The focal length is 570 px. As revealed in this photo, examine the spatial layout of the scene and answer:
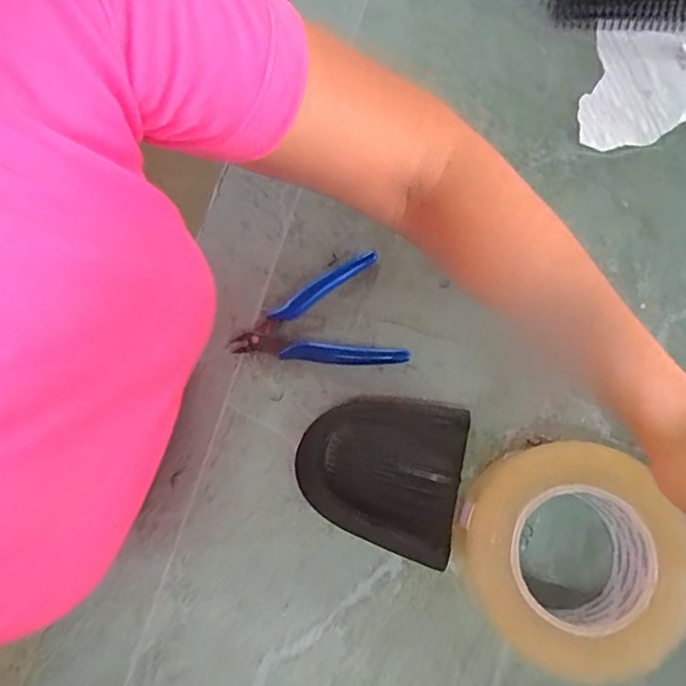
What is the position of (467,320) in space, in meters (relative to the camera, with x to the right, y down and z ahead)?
(0.090, -0.016, 0.408)

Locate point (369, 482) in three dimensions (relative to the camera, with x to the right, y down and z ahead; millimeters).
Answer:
(17, 89, 361)

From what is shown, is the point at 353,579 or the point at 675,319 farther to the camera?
the point at 675,319

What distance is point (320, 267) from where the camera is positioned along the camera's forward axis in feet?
1.407

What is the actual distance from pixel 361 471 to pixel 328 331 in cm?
10.8

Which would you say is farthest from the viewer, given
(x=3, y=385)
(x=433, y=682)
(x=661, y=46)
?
(x=661, y=46)

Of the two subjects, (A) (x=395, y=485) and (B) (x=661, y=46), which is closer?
(A) (x=395, y=485)

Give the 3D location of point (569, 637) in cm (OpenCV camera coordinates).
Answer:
(12.6, 16.4, 31.5)

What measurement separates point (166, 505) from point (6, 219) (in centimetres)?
24.8

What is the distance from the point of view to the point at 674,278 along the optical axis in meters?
0.419

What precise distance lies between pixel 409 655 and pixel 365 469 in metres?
0.120

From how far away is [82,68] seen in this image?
0.635 feet

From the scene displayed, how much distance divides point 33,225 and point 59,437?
87mm

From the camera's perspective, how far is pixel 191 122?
0.784ft

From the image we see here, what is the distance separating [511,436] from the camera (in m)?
0.390

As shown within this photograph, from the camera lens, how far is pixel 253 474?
391mm

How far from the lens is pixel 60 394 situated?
0.226 m

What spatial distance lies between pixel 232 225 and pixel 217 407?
14.0 cm

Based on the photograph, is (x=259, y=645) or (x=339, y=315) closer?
(x=259, y=645)

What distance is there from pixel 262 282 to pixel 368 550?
0.204m

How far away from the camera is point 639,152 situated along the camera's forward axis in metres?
0.439

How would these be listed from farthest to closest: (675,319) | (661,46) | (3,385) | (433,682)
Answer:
(661,46), (675,319), (433,682), (3,385)

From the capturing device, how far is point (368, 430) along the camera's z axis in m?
0.371
